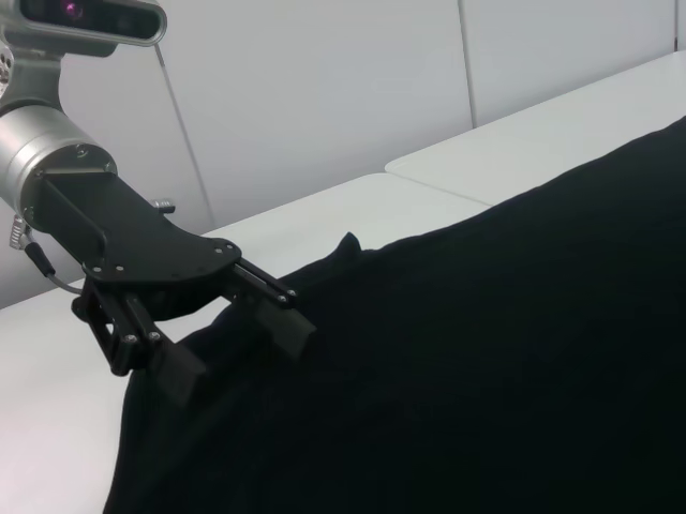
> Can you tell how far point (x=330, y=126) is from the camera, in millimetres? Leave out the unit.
881
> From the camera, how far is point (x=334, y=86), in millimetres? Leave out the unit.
864
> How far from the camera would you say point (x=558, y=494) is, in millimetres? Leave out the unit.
322
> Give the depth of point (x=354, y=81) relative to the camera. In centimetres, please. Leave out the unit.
87.4
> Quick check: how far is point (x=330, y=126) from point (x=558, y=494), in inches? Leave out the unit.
25.4
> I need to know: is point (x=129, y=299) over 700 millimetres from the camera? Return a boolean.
False
